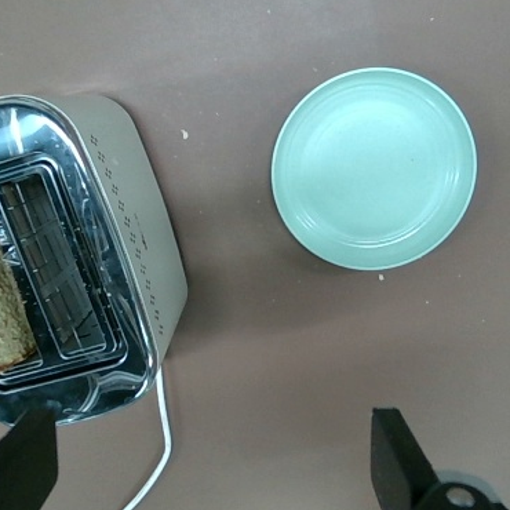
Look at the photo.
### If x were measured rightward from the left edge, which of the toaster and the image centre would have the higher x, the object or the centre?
the centre

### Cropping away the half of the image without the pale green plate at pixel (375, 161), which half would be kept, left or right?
right

